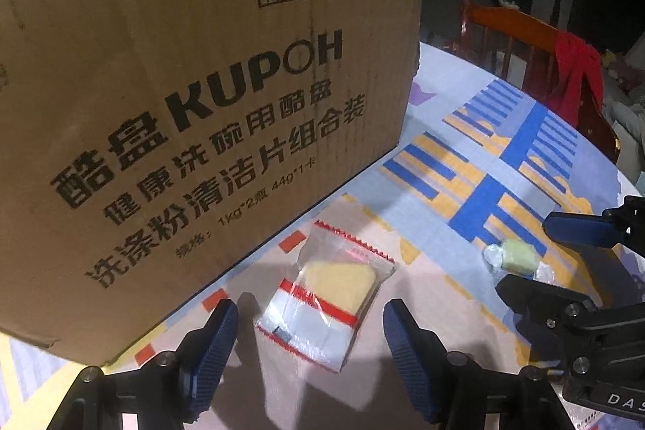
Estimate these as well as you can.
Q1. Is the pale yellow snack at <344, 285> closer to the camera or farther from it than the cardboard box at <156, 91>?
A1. Farther

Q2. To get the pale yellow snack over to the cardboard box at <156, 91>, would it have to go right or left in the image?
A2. Left

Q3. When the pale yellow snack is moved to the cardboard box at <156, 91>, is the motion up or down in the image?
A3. Up

